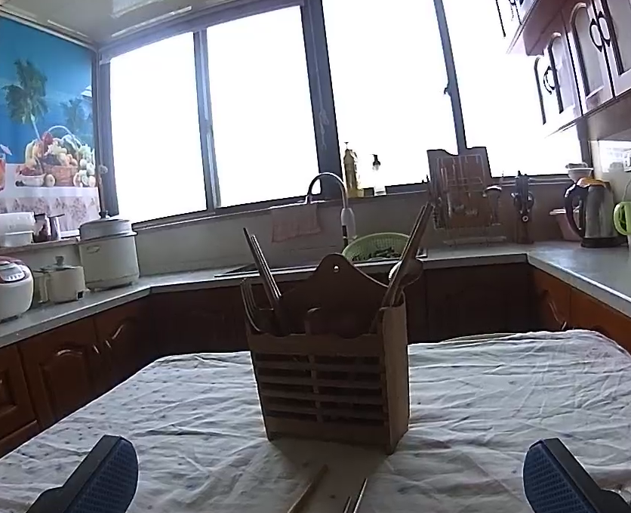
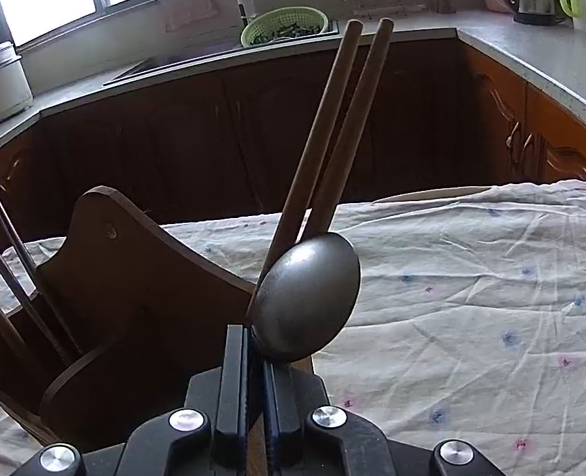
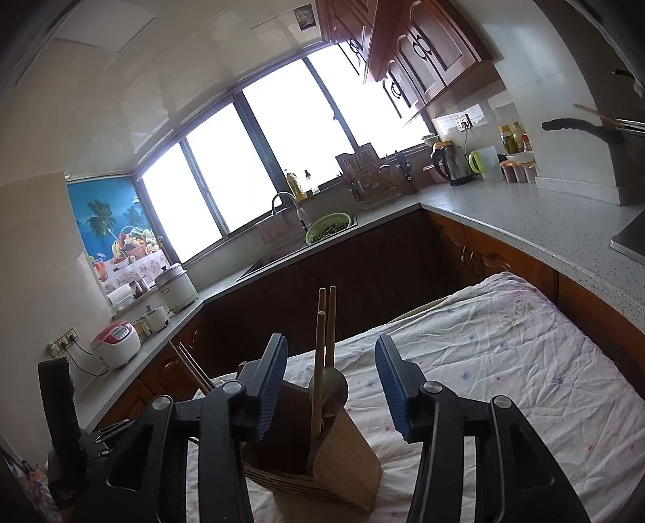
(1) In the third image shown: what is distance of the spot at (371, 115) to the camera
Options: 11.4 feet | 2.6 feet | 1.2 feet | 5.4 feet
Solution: 5.4 feet
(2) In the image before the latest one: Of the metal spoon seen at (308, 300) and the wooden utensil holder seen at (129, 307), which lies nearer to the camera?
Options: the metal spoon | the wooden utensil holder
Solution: the metal spoon
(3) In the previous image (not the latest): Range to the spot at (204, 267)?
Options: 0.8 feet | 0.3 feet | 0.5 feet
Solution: 0.5 feet
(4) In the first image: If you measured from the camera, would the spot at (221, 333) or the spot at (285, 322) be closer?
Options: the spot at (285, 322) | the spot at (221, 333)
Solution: the spot at (285, 322)
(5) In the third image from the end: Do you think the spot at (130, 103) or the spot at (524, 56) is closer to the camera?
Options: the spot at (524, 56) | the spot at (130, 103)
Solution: the spot at (524, 56)
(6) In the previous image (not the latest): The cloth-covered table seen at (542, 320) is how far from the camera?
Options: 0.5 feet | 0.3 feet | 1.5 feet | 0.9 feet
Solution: 0.9 feet
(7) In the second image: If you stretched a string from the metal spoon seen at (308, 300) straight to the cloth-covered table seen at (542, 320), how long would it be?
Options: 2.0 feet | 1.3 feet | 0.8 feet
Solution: 0.8 feet
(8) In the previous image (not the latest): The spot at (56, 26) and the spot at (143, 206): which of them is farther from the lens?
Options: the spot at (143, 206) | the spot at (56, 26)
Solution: the spot at (56, 26)
